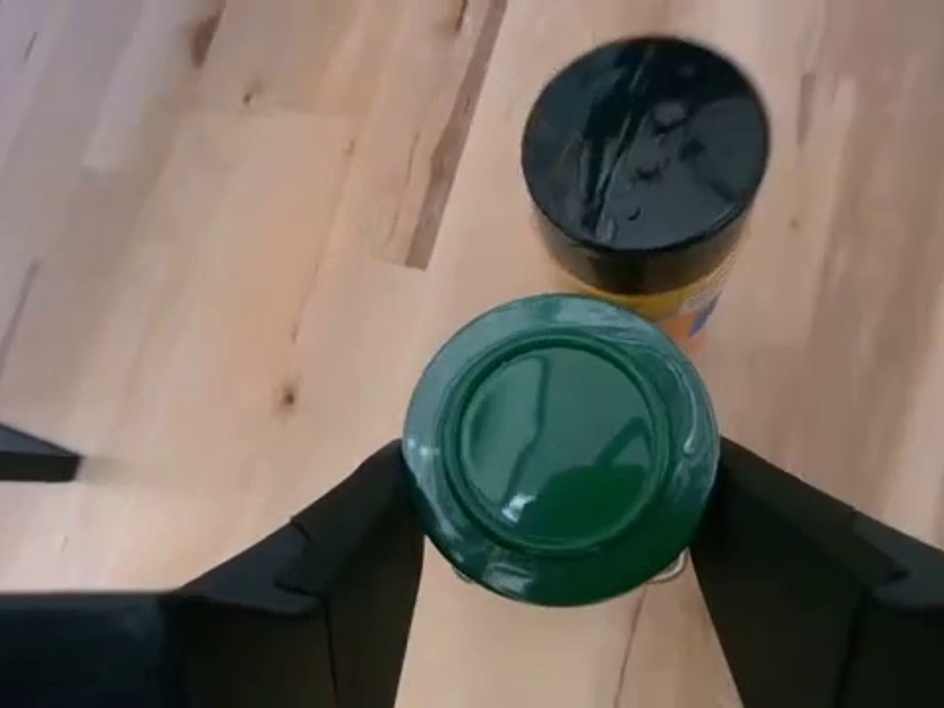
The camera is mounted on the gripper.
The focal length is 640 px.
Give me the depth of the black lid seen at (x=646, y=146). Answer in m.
The camera is 0.113 m from the black lid seen at (x=646, y=146).
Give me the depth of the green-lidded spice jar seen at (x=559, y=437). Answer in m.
The camera is 0.088 m from the green-lidded spice jar seen at (x=559, y=437).
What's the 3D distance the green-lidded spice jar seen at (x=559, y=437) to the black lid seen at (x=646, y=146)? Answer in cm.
About 5.8 cm.
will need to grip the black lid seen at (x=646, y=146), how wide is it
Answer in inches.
Close to 1.7 in.
